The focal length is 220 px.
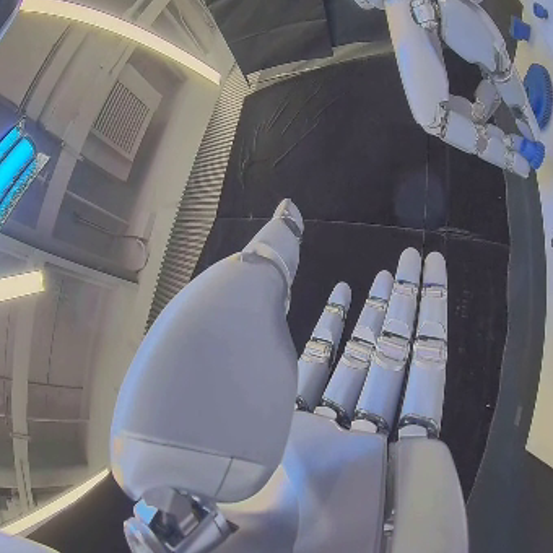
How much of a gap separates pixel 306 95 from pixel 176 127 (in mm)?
1492

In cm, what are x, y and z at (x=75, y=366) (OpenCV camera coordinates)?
(-198.9, 71.4, 156.3)

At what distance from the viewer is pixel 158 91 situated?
191.4cm

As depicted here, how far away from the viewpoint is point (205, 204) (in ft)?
4.742

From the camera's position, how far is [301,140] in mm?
1072

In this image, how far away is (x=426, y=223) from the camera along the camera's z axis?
26.32 inches

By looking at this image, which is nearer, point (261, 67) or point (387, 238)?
point (387, 238)

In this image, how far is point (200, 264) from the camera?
1312 mm

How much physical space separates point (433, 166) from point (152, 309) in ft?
6.296

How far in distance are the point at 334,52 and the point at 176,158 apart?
151.4 cm

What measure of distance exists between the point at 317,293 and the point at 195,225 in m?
1.000

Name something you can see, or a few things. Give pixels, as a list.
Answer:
- gear [529,152]

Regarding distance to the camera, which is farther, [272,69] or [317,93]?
[272,69]

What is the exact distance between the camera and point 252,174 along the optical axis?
1226mm

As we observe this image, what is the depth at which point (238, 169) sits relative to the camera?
1.313 m

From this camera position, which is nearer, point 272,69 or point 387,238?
point 387,238

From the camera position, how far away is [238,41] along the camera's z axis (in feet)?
3.346

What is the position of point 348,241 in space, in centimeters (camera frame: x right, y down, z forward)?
(28.2, -11.0, 82.9)
